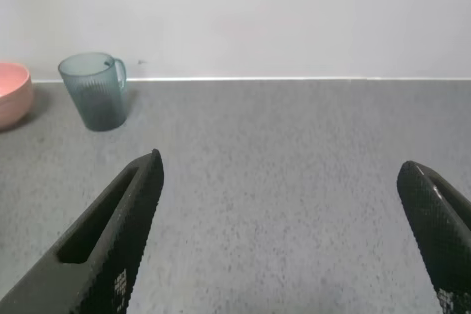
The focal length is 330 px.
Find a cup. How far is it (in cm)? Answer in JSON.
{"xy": [94, 90], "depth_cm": 50.8}
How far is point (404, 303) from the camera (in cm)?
36.2
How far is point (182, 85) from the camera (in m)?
0.689
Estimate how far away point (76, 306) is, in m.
0.065
